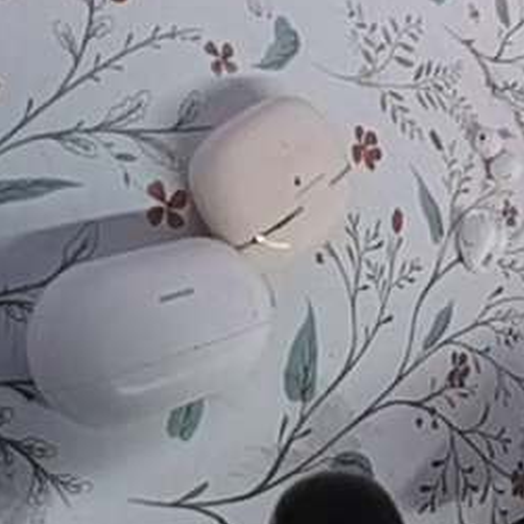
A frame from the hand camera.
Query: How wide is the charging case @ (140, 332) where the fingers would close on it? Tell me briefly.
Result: Looks like 1.5 inches.
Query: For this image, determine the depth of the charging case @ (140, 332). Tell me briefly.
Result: Roughly 6.3 inches from the viewpoint.
